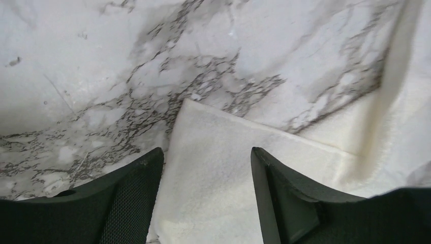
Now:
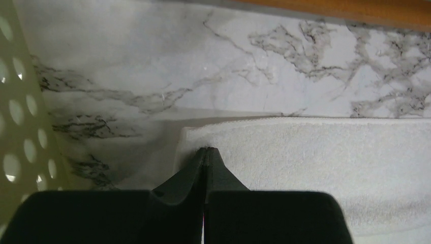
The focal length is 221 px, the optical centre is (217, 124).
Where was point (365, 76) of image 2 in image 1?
out of view
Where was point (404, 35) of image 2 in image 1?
out of view
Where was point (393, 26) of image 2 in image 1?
out of view
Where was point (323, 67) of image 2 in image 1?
out of view
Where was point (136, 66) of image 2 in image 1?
out of view
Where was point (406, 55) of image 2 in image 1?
out of view
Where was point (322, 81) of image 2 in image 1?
out of view
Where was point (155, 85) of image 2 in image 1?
out of view
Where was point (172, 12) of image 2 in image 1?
out of view
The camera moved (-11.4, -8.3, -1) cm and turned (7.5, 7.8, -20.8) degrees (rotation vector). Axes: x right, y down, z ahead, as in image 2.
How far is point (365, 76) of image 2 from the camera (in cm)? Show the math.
Same point in image 1: out of view, so can't triangulate
Estimated depth ≈ 19.2 cm
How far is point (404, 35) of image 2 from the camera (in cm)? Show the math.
Same point in image 1: out of view, so can't triangulate
Estimated depth ≈ 19.8 cm
